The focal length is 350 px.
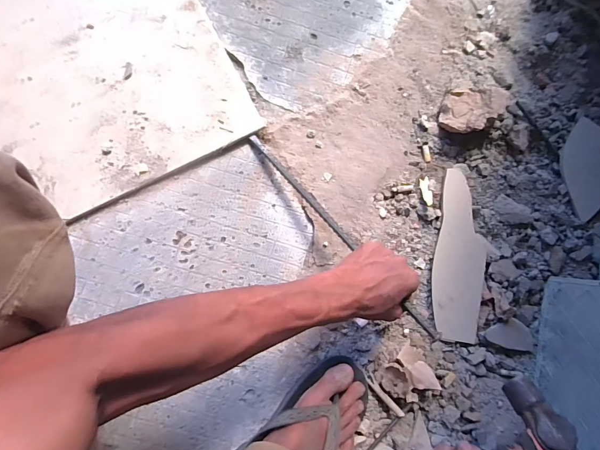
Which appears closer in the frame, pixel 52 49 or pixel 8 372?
pixel 8 372

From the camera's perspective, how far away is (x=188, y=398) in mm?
522

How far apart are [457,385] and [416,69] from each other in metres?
0.513

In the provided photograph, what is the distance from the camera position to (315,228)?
53.6 centimetres

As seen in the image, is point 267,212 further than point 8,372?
Yes

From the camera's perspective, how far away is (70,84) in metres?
0.565

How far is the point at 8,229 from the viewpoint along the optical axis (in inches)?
9.43

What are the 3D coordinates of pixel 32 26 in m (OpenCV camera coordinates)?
(-0.390, -0.293, 0.570)

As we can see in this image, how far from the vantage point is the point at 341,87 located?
0.567 m

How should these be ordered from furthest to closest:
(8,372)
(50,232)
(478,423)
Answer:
(478,423) → (50,232) → (8,372)

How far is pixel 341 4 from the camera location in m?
0.585

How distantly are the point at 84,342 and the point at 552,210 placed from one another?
2.102ft

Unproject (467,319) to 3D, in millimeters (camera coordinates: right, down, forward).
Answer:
(266, 150, 532)

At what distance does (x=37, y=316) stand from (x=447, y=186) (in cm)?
52.4

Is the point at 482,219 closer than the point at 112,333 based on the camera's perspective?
No

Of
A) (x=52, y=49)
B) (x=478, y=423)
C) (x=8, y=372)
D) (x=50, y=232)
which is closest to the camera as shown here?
(x=8, y=372)

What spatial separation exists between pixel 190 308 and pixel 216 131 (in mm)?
325

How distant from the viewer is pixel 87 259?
53.7 cm

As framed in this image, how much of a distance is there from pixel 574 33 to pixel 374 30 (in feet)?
1.142

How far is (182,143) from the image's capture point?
1.800 feet

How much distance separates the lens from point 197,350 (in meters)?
0.291

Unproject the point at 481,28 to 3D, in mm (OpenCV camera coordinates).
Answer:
(320, -346, 588)

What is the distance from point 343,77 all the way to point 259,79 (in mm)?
134
